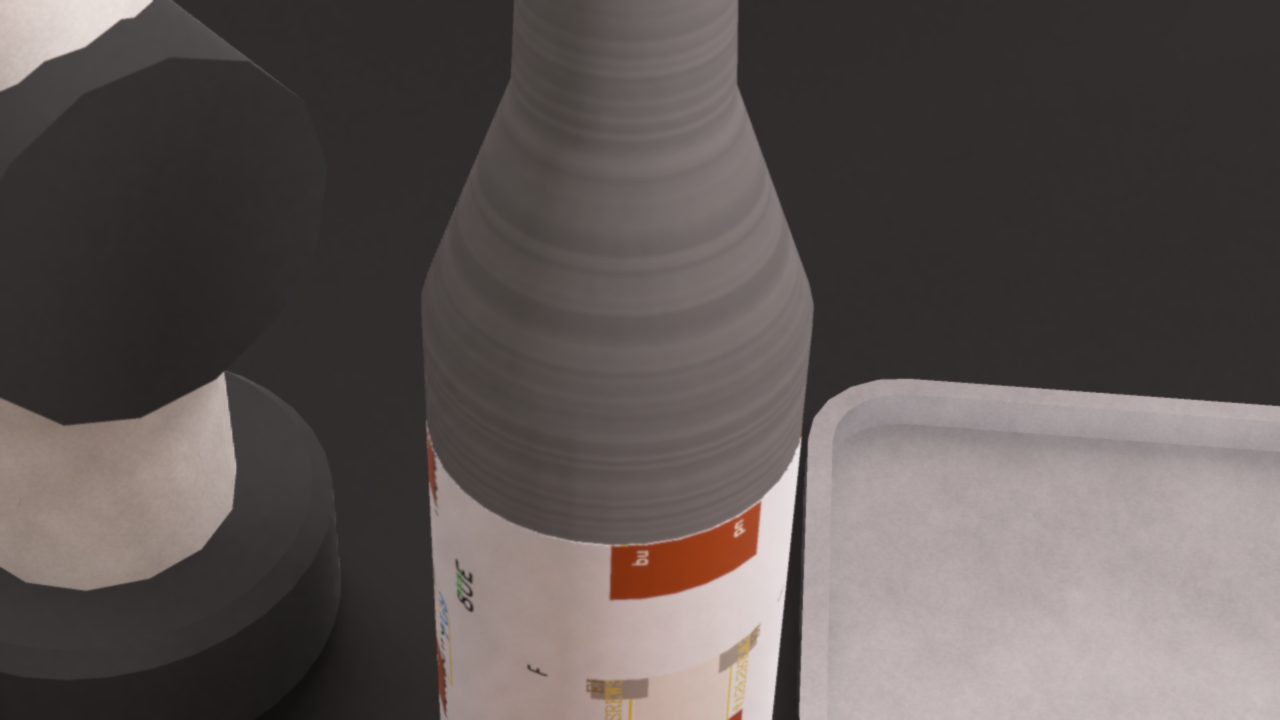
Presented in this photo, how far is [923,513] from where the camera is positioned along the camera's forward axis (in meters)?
0.49

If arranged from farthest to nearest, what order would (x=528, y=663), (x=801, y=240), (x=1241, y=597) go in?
(x=801, y=240) → (x=1241, y=597) → (x=528, y=663)

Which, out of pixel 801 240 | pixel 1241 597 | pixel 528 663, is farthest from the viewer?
pixel 801 240

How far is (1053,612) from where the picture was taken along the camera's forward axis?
47.4 cm

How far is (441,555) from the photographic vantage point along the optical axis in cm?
35.8

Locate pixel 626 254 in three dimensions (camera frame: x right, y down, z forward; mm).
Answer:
(-2, -15, 305)

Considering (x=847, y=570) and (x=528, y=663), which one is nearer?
(x=528, y=663)

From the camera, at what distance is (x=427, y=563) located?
0.48 meters

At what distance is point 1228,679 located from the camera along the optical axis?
461 millimetres

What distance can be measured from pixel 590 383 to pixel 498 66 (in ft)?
1.09

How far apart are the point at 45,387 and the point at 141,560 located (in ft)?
0.22

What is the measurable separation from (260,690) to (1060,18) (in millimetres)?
341

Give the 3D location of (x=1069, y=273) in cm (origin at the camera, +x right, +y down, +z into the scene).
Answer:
(11.0, -2.2, 56.7)

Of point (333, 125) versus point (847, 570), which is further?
point (333, 125)

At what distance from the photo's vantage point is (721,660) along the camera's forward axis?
35.6 cm

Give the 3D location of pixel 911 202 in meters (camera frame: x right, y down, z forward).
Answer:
(0.072, -0.042, 0.588)

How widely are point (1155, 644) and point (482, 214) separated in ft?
0.71

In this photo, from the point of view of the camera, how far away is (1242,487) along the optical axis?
505mm

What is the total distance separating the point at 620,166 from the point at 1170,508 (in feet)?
0.79

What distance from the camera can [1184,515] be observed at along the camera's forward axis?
497 mm

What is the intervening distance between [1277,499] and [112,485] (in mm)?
260

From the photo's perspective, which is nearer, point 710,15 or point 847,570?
point 710,15

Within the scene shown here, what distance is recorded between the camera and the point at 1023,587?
0.48 m
